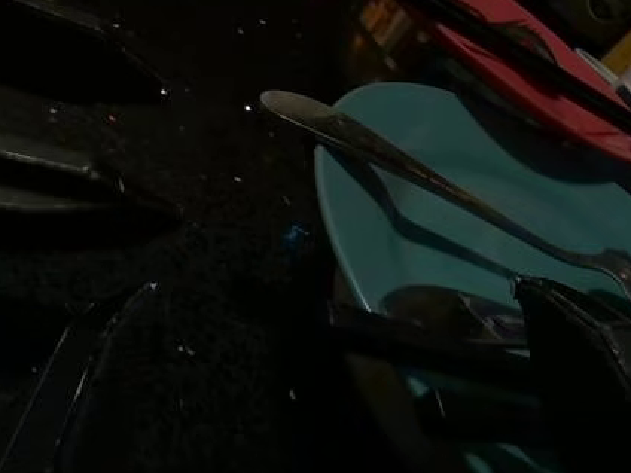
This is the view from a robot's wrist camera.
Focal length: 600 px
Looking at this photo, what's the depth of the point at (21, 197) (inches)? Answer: 4.8 in
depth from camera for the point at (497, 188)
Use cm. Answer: 24.2 cm
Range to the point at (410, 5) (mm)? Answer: 268 mm
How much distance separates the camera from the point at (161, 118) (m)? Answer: 0.236 m
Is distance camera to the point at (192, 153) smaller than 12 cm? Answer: no
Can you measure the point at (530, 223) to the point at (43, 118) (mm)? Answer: 183 mm
